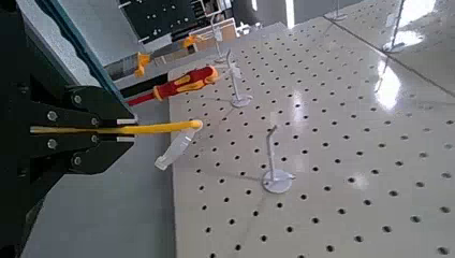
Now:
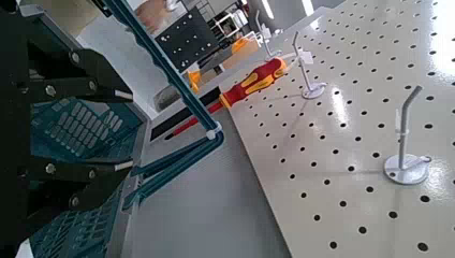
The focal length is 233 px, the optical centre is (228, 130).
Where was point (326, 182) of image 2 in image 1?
[221, 181]
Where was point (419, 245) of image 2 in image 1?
[262, 237]
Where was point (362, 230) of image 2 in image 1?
[231, 222]
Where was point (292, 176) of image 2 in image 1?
[198, 171]
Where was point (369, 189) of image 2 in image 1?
[248, 192]
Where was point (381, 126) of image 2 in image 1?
[276, 144]
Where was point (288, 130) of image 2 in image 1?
[209, 130]
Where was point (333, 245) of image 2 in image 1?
[207, 230]
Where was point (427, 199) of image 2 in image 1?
[281, 205]
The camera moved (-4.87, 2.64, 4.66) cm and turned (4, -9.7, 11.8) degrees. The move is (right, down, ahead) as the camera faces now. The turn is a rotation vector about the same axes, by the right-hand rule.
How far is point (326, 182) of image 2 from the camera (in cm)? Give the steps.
Same point in image 1: (221, 181)
Lens distortion: small
Corrected for the turn = (221, 181) rotated by (-4, 9.7, -11.8) degrees = (273, 195)
Shift in x = 273 - 326 = -53 px
Pixels from centre = 273 - 228 = 45 px
Depth = (focal length × move right - pixels from centre × move ahead) / shift = (233 × (-4.87) - 45 × 4.66) / (-53) = (-1134.71 - 209.7) / (-53) = -1344.41 / (-53) = 25.4 cm
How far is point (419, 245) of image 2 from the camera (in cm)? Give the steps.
Same point in image 1: (262, 237)
Lens distortion: small
Corrected for the turn = (262, 237) rotated by (-4, 9.7, -11.8) degrees = (331, 249)
Shift in x = 331 - 419 = -88 px
Pixels from centre = 331 - 228 = 103 px
Depth = (focal length × move right - pixels from centre × move ahead) / shift = (233 × (-4.87) - 103 × 4.66) / (-88) = (-1134.71 - 479.98) / (-88) = -1614.69 / (-88) = 18.3 cm
